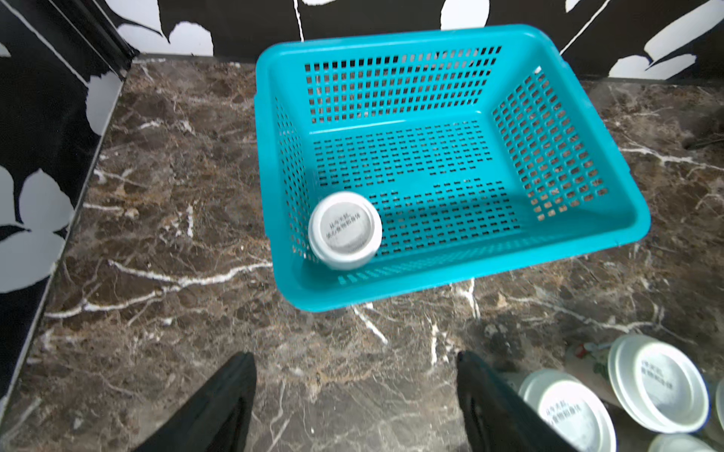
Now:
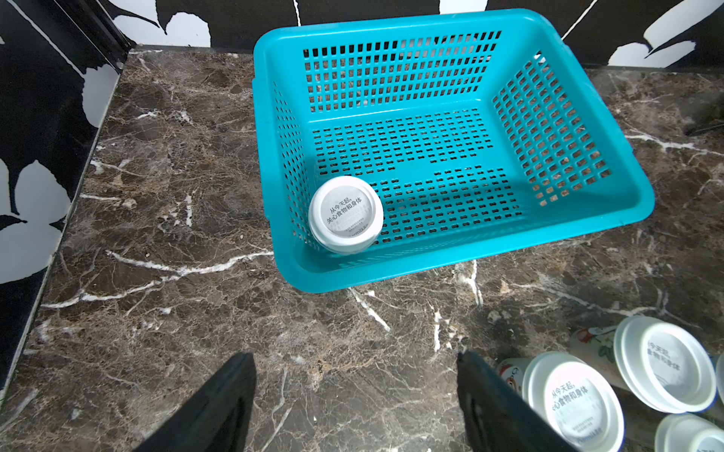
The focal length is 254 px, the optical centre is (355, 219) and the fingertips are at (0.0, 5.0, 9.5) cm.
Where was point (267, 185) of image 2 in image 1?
[266, 203]
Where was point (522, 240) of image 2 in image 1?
[518, 260]
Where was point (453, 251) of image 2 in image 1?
[451, 269]
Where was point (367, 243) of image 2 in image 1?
[366, 259]
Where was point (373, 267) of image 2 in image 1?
[372, 285]
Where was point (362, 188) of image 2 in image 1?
[362, 204]
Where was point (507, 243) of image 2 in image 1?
[504, 263]
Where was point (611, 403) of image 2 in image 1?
[604, 422]
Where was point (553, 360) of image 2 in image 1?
[548, 378]
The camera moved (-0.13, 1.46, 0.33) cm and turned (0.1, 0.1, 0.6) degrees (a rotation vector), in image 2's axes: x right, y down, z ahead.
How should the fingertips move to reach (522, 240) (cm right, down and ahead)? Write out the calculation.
Same point in image 1: (518, 260)
Lens distortion: small, but non-square pixels can throw off triangulation
Depth by eye ≈ 21.1 cm
Right of the camera = (x − centre x) × depth ÷ focal length = (522 − 355) × 21.1 ÷ 254 = 13.9 cm
Down from the camera = (y − centre y) × depth ÷ focal length = (240 − 219) × 21.1 ÷ 254 = 1.7 cm
From the fingertips = (right, down, depth) − fingertips = (13.9, 1.7, 21.1) − (0.0, 5.0, 9.5) = (13.9, -3.3, 11.6) cm
Is that point where the fingertips would close? no
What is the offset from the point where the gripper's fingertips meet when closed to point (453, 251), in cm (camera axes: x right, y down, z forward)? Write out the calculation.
Same point in image 1: (451, 269)
Lens distortion: small
Corrected for the turn = (451, 269) rotated by (-0.1, -0.1, -0.6) degrees = (451, 268)
Parallax in y = 268 − 251 = 17 px
Pixels from centre = 268 − 219 = 49 px
Depth = (focal length × move down − pixels from centre × move ahead) ÷ parallax = (254 × 1.46 − 49 × 0.33) ÷ 17 = (370.84 − 16.17) ÷ 17 = 354.67 ÷ 17 = 20.9 cm
Right of the camera = (x − centre x) × depth ÷ focal length = (453 − 355) × 20.9 ÷ 254 = 8.1 cm
Down from the camera = (y − centre y) × depth ÷ focal length = (251 − 219) × 20.9 ÷ 254 = 2.6 cm
From the fingertips = (right, down, depth) − fingertips = (8.1, 2.6, 20.9) − (0.0, 5.0, 9.5) = (8.1, -2.4, 11.4) cm
Is that point where the fingertips would close? no
